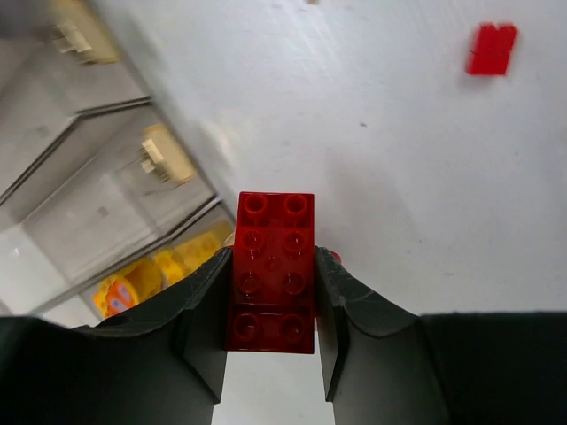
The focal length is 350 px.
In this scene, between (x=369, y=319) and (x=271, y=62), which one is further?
(x=271, y=62)

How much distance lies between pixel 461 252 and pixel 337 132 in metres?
0.108

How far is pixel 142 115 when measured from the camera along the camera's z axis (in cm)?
24.6

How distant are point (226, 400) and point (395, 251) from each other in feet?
0.832

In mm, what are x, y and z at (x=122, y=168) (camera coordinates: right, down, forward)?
(-130, -39, 274)

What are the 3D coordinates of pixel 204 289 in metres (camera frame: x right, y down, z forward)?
(-0.023, 0.020, 0.098)

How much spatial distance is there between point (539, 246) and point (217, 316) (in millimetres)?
192

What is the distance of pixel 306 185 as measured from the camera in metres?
0.230

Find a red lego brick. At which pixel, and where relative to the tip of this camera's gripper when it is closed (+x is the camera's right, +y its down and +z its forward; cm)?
(273, 261), offset (0.1, 0.0, -2.0)

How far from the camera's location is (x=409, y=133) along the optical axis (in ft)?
0.645

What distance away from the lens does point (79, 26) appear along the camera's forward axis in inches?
7.45

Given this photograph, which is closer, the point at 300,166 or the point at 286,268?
the point at 286,268

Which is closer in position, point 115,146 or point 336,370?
point 336,370

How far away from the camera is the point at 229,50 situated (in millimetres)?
209

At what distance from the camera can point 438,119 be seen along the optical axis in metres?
0.189

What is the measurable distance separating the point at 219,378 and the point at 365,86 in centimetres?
16.4

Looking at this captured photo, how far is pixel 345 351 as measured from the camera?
0.062m

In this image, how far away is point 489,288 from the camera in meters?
0.219
